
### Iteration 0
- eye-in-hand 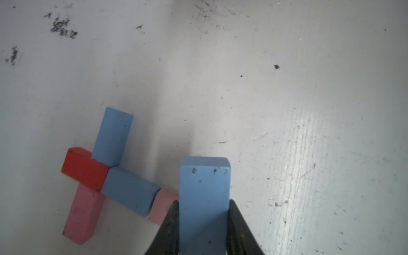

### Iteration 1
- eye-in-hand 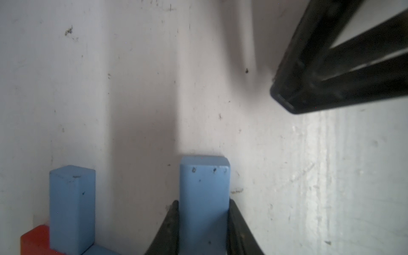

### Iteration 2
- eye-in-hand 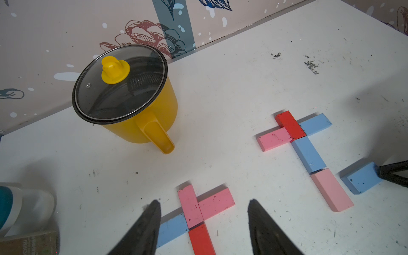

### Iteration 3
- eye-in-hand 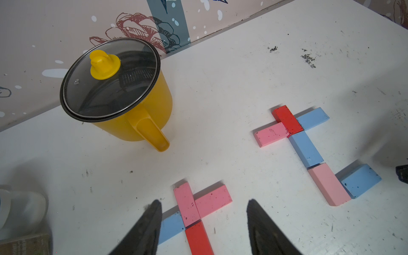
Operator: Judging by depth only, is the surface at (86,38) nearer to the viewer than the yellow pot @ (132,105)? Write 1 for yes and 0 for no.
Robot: 0
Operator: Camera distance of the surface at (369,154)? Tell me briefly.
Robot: Around 26.9 centimetres.
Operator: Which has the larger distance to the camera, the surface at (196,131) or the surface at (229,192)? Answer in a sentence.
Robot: The surface at (196,131) is further away.
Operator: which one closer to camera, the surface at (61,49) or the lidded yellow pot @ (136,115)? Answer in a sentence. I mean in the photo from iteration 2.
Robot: That would be the lidded yellow pot @ (136,115).
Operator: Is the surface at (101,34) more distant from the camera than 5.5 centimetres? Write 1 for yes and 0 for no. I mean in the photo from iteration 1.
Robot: 1
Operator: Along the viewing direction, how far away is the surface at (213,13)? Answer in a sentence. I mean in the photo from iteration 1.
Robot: The camera is 8.8 centimetres from the surface at (213,13).
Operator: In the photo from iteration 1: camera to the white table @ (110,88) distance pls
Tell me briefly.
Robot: Somewhere near 10.8 centimetres.
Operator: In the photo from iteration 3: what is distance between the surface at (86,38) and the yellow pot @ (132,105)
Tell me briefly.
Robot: Roughly 28.3 centimetres.
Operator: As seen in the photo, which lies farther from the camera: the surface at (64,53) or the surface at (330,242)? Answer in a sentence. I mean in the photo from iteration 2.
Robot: The surface at (64,53), it's more distant.
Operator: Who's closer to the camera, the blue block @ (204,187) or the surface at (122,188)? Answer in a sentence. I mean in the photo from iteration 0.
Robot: The blue block @ (204,187) is nearer.
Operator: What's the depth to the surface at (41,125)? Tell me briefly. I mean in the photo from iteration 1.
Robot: Around 12.5 centimetres.
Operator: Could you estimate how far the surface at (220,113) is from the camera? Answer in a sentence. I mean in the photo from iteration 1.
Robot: The depth is 9.2 centimetres.
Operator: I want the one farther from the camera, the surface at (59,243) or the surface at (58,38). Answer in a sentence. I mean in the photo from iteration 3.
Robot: That's the surface at (58,38).
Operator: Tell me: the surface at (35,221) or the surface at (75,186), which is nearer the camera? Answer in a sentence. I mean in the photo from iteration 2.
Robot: The surface at (35,221) is closer.
